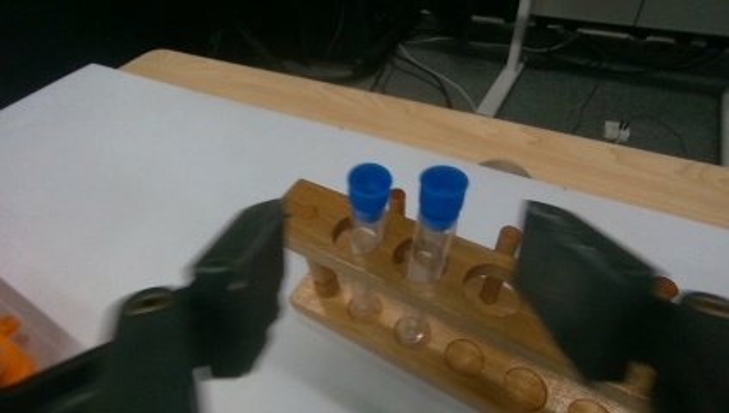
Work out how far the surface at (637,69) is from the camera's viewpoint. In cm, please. 153 centimeters
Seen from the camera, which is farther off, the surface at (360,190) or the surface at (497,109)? The surface at (497,109)
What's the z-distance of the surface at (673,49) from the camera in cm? 160 centimeters
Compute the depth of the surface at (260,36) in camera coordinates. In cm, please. 150 centimeters
